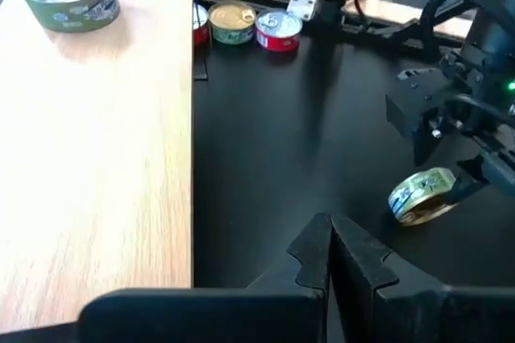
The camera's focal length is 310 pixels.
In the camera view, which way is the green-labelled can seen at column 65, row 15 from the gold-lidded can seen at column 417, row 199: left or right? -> Left
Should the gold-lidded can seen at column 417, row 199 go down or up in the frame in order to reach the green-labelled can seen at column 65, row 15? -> Up
